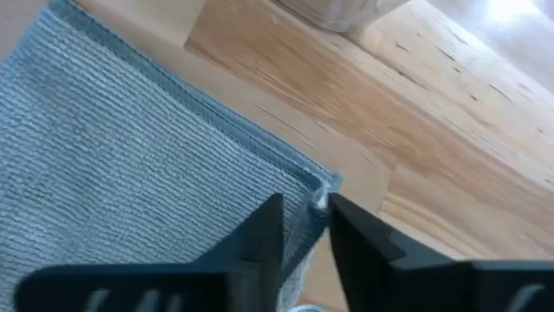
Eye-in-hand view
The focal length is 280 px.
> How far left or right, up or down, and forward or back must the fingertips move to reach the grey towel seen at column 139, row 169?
Approximately 0.067 m left, 0.011 m up and 0.010 m forward.
